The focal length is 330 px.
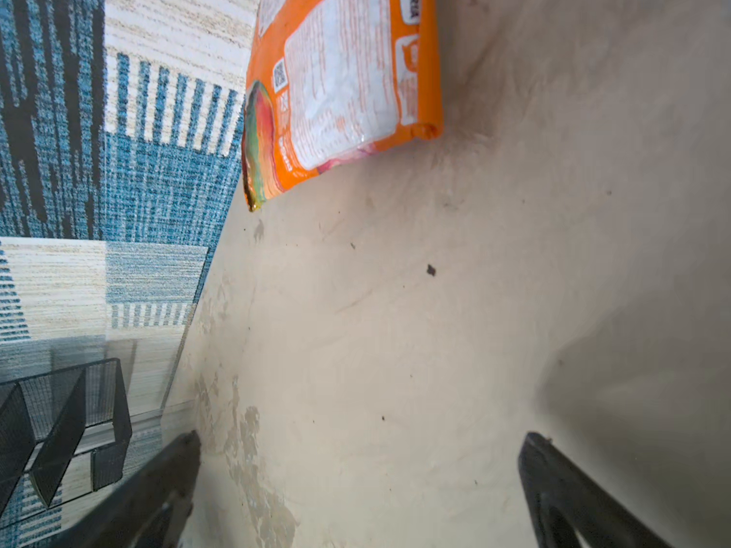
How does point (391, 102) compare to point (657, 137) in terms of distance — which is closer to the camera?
point (657, 137)

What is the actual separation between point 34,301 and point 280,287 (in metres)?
0.380

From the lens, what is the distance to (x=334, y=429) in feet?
0.658

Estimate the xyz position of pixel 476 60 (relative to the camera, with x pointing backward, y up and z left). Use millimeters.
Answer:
(-121, 74, -41)

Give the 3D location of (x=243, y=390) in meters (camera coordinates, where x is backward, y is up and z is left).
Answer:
(-0.322, -0.107, 0.121)

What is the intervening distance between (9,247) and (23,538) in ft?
2.191

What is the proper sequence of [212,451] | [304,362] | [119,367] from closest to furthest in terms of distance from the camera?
[304,362]
[212,451]
[119,367]

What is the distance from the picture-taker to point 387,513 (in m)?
0.167

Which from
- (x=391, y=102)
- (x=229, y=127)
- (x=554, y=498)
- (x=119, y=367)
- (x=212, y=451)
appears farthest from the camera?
(x=119, y=367)

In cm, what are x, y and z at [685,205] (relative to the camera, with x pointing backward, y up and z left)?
(-7.9, 1.5, -7.6)

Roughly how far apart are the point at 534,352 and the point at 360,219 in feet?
0.337

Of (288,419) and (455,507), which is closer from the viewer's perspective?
(455,507)

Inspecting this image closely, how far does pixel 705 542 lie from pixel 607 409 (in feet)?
0.099

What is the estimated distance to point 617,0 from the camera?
0.291 feet

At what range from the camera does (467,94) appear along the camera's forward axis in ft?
0.408

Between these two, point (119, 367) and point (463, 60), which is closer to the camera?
point (463, 60)

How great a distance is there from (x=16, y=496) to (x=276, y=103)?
38.23 inches

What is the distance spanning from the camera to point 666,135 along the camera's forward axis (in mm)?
82

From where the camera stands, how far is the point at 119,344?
21.27 inches

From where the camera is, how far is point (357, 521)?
0.612 feet

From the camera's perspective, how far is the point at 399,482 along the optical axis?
0.160m

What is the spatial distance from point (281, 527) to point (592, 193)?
30.0 centimetres

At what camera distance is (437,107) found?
0.367 ft
